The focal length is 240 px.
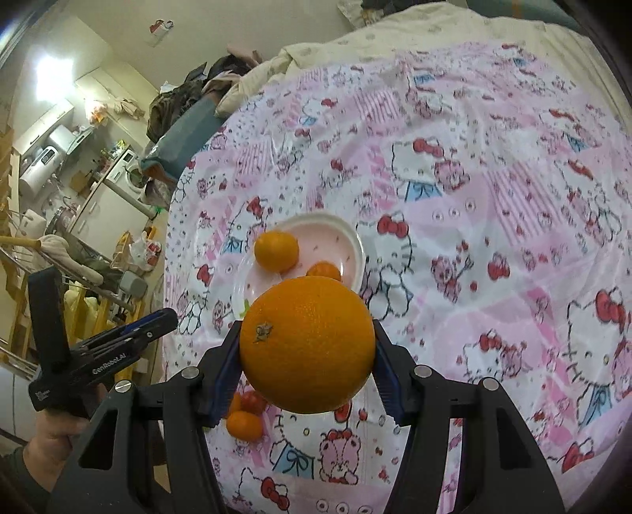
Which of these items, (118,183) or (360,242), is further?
(118,183)

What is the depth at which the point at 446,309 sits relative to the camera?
0.728 ft

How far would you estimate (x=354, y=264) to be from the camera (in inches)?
11.43

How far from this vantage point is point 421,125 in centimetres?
33.4

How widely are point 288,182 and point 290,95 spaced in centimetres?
35.8

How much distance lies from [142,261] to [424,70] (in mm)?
2166

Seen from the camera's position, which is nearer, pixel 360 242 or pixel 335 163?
pixel 360 242

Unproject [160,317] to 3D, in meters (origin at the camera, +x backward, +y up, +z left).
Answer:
(-0.210, -0.054, 0.146)

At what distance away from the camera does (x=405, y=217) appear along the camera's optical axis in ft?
0.916

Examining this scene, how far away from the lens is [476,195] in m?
0.234

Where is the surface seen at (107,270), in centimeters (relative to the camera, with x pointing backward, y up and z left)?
(-171.2, -6.2, 185.0)

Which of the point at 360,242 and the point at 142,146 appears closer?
the point at 360,242

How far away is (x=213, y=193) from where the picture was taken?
538 millimetres

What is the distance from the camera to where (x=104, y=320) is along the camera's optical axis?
1171 millimetres

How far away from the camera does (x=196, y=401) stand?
6.3 centimetres

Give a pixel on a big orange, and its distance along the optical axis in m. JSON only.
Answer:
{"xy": [307, 349], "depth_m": 0.085}

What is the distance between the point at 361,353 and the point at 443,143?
1.166 feet

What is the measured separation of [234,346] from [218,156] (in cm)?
58.9
